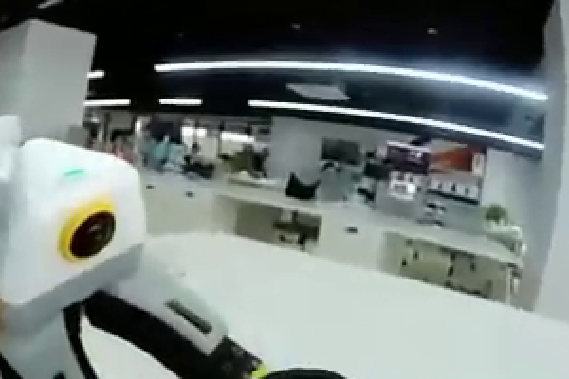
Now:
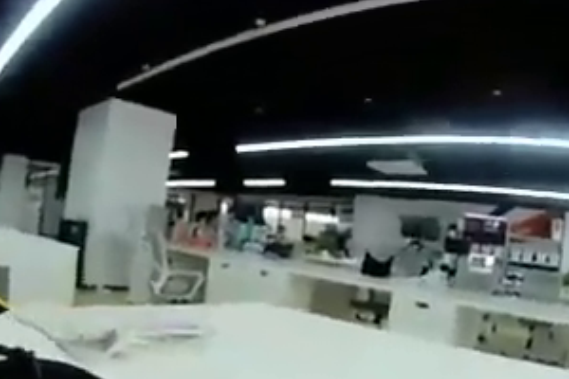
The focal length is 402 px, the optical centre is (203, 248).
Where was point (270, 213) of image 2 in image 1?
[186, 132]
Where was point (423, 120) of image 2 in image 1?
[354, 50]
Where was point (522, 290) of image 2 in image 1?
[444, 220]
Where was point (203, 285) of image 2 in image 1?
hidden
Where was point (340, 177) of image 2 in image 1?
[258, 98]
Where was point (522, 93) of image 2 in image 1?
[458, 36]
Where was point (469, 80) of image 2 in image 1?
[404, 17]
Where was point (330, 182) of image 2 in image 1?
[249, 103]
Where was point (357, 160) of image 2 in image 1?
[277, 82]
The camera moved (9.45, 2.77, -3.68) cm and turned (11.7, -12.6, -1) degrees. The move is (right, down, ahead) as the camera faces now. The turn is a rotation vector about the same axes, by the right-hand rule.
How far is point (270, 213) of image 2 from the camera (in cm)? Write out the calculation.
In image 1: (186, 132)
Lens distortion: small
With the camera's turn undone = (186, 132) rotated by (-11.7, 12.6, 1) degrees = (276, 217)
Parallax in x = 276 - 270 = 6 px, too small to triangulate
Depth by eye ≈ 508.6 cm
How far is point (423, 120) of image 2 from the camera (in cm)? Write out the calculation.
In image 1: (354, 50)
Lens distortion: too large to triangulate
Depth by eye ≈ 395.1 cm
